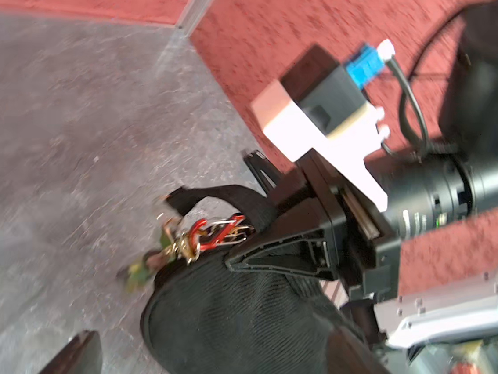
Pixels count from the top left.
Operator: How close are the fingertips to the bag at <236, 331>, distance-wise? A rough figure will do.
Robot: The gap is 7 inches.
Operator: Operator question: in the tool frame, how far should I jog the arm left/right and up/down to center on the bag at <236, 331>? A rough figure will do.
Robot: You'd move 1 inch to the right and 5 inches down.
